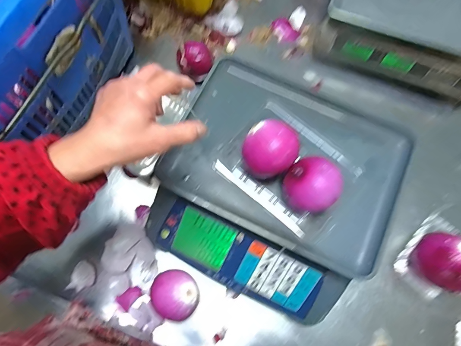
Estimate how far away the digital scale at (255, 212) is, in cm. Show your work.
Edges: (164, 115), (392, 211)
Actual span ≈ 39.3 cm
Apparent span = sqrt((392 - 164)^2 + (211 - 115)^2) = 247 px
Focal length ≈ 290 px
Depth = focal length * actual span / apparent span = 290 * 39.3 / 247 = 46.1 cm
